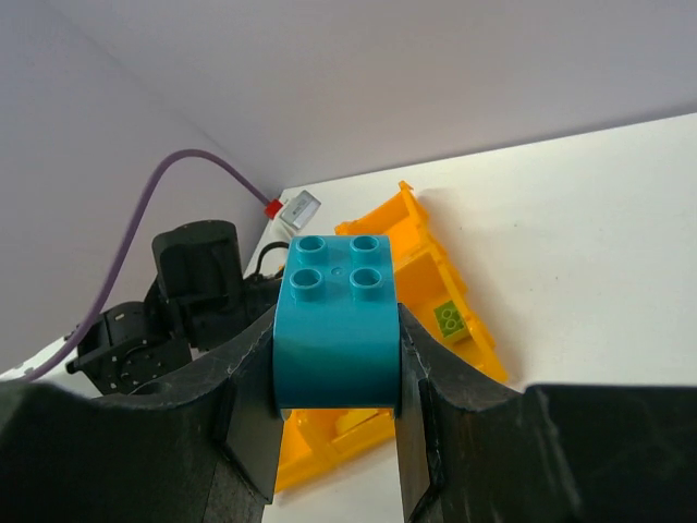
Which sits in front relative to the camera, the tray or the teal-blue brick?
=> That would be the teal-blue brick.
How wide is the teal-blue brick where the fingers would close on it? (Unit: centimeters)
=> 3.4cm
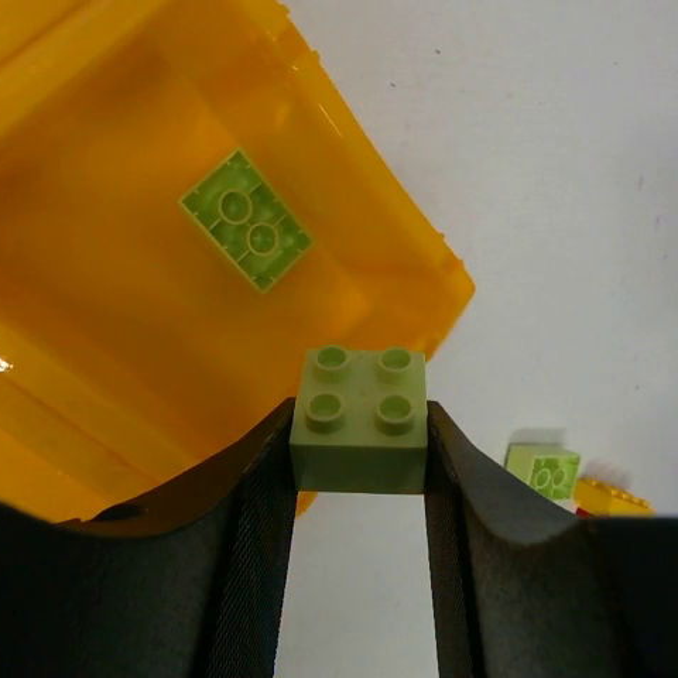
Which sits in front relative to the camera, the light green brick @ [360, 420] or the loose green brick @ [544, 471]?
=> That would be the light green brick.
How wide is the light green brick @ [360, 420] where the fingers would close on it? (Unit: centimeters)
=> 3.1cm
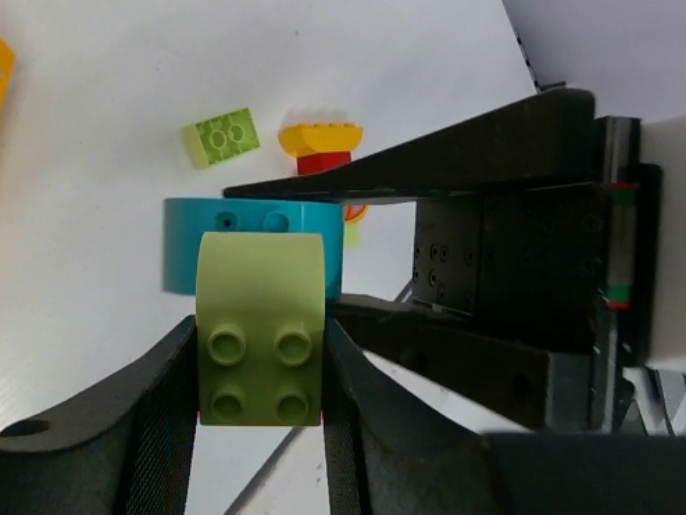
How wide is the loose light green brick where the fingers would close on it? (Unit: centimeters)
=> 3.1cm
